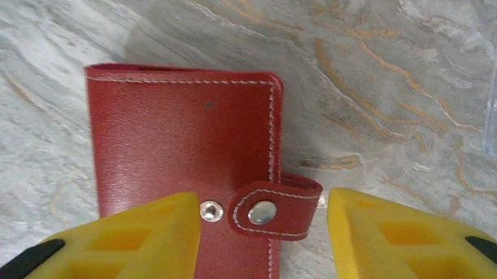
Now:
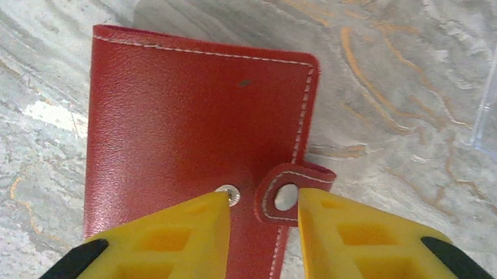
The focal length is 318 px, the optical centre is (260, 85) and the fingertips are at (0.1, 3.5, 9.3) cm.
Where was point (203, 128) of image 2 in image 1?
[182, 149]
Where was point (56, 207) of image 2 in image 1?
[85, 221]
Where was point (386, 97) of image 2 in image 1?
[374, 105]
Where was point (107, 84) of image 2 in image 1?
[99, 116]
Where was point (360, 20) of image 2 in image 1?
[333, 29]
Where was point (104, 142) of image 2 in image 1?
[103, 165]
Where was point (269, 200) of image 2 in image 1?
[245, 215]
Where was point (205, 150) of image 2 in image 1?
[186, 169]
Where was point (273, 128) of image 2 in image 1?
[245, 145]
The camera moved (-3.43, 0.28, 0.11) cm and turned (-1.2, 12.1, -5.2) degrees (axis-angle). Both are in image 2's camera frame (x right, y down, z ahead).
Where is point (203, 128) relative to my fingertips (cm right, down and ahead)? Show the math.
Match in image 1: (182, 149)
Lens distortion: small
Without the rotation = (182, 149) rotated by (1.2, -12.1, 5.2) degrees = (100, 136)
Disparity in x = 100 - 203 = -103 px
Pixels from centre = 100 - 260 = -160 px
Depth = (focal length * move right - pixels from centre * move ahead) / disparity = (318 * (-3.43) - (-160) * 0.11) / (-103) = (-1090.74 - (-17.6)) / (-103) = -1073.14 / (-103) = 10.4 cm
Right of the camera = (x - centre x) * depth / focal length = (203 - 260) * 10.4 / 318 = -1.9 cm
Down from the camera = (y - centre y) * depth / focal length = (128 - 85) * 10.4 / 318 = 1.4 cm
From the fingertips = (right, down, depth) - fingertips = (-1.9, 1.4, 10.4) - (0.1, 3.5, 9.3) = (-2.0, -2.1, 1.1) cm
Would the fingertips close on that exact spot? no
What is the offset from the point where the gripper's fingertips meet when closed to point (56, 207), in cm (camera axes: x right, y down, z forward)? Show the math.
Match in image 1: (85, 221)
Lens distortion: small
Without the rotation = (85, 221) rotated by (1.2, -12.1, 5.2) degrees = (-28, 212)
Disparity in x = -28 - 56 = -84 px
Pixels from centre = -28 - 260 = -288 px
Depth = (focal length * move right - pixels from centre * move ahead) / disparity = (318 * (-3.43) - (-288) * 0.11) / (-84) = (-1090.74 - (-31.68)) / (-84) = -1059.06 / (-84) = 12.6 cm
Right of the camera = (x - centre x) * depth / focal length = (56 - 260) * 12.6 / 318 = -8.1 cm
Down from the camera = (y - centre y) * depth / focal length = (207 - 85) * 12.6 / 318 = 4.8 cm
From the fingertips = (right, down, depth) - fingertips = (-8.1, 4.8, 12.6) - (0.1, 3.5, 9.3) = (-8.2, 1.3, 3.3) cm
Would the fingertips close on that exact spot? no
